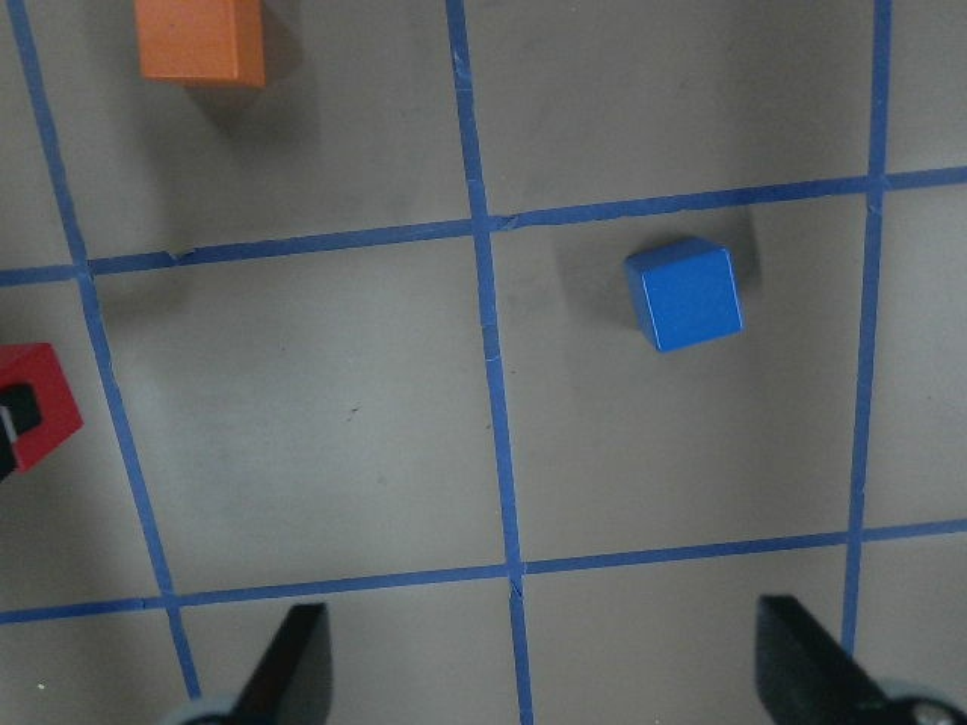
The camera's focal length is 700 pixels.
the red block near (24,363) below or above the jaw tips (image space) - above
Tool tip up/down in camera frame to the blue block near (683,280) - up
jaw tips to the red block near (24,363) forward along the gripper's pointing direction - 7.3 inches
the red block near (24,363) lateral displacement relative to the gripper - 9.4 inches to the left
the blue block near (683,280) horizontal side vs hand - right
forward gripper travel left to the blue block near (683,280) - 9.1 inches
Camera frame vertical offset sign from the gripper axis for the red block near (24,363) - up
